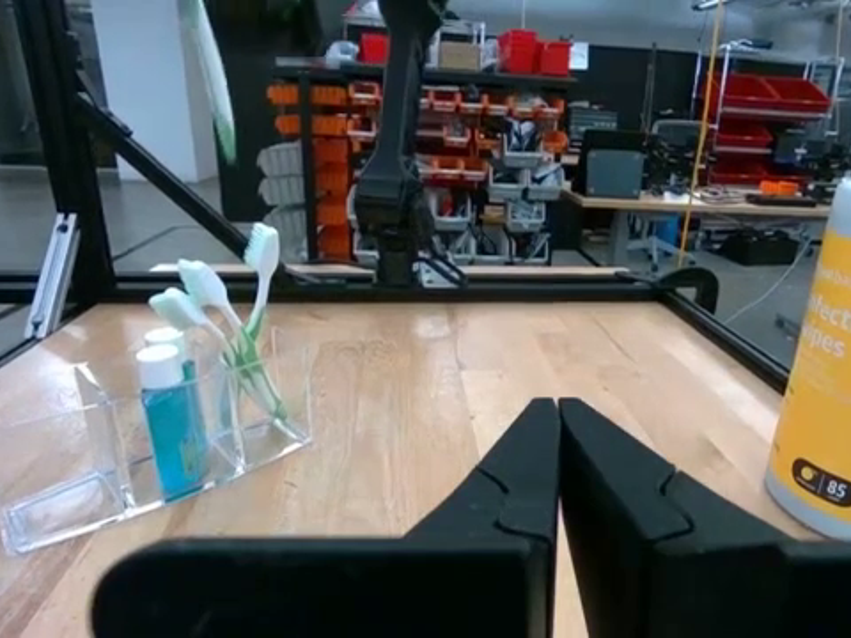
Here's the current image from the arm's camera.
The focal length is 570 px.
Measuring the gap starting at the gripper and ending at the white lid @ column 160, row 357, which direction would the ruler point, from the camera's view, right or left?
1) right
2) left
2) left

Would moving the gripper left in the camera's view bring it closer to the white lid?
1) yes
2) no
1) yes

